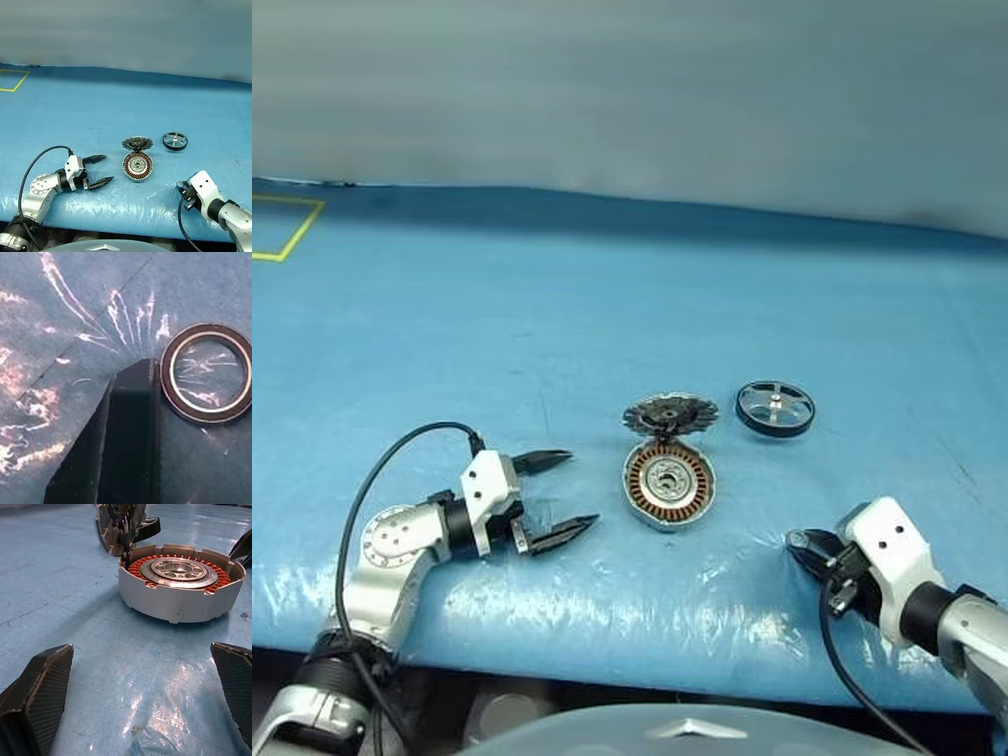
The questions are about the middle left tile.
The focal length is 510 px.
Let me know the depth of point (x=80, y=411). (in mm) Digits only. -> 106
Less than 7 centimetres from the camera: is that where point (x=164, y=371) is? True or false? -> False.
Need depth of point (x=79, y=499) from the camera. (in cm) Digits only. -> 6.9
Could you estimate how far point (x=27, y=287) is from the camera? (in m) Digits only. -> 0.112
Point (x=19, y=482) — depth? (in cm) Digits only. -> 10.2
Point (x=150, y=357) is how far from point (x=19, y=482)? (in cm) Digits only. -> 3.5
